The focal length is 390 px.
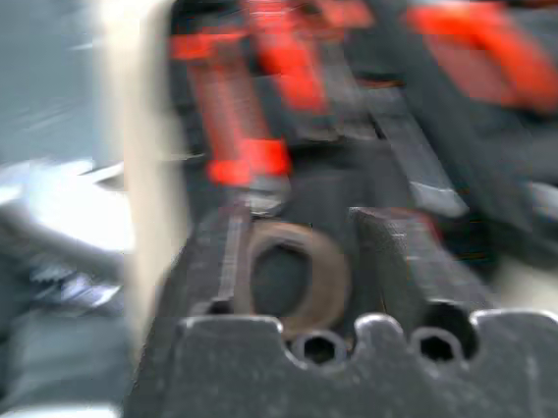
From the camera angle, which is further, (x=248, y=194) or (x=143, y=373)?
(x=248, y=194)

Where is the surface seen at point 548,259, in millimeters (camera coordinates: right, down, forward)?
(117, 22, 169)

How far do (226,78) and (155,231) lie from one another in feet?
0.315

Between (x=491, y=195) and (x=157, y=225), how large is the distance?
0.168 meters

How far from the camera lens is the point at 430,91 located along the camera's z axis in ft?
0.689

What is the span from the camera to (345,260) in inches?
6.89

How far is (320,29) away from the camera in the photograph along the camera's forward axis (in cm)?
24.3

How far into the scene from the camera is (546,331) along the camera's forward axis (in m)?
0.059

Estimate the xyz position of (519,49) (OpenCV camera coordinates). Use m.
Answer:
(0.136, -0.091, 0.221)

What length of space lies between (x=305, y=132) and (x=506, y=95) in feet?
0.372

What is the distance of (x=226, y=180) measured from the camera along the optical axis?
0.194 meters

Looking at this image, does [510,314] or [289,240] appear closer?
[510,314]

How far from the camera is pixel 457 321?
7.0 cm

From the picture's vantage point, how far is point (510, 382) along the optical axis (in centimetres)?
5.2

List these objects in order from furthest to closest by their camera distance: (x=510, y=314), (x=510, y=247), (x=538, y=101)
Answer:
(x=538, y=101)
(x=510, y=247)
(x=510, y=314)

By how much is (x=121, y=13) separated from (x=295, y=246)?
236 mm

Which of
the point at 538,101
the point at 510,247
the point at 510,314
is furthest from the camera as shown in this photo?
the point at 538,101

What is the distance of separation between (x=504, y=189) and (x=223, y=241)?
6.04 inches

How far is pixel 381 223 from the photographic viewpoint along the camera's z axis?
0.296 ft

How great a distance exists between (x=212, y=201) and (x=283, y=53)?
10.6 cm

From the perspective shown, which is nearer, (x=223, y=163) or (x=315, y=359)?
(x=315, y=359)

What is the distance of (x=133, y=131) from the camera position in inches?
9.50

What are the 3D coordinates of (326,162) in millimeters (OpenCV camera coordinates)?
(25, -25, 205)
